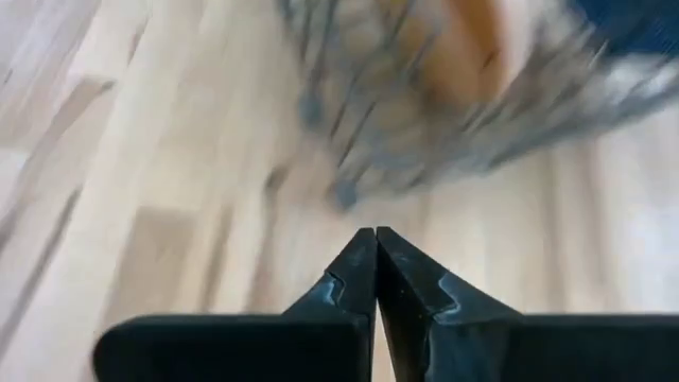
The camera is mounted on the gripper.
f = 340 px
How long would a straight line from the spot at column 369, row 161 to the spot at column 619, row 225 be? (in mm) Answer: Roughly 245 millimeters.
Which is at less depth: the spot at column 185, row 201 or the spot at column 340, row 124? Answer: The spot at column 185, row 201.
Checking: how far is the spot at column 209, row 141 from my camera right now? (in mm) Answer: Roughly 288 millimeters.
what depth is the spot at column 433, row 292 at
(in mm) Answer: Roughly 66 millimeters.
How far is the spot at column 619, row 225 from where the picture was taken? (in mm) Answer: Roughly 322 millimeters.
What is the distance between the camera and the spot at column 20, row 353? (in mm) Answer: Roughly 218 millimeters.
What's the z-distance of the spot at column 369, row 161 from the camera? (in mm) Answer: Roughly 305 millimeters.
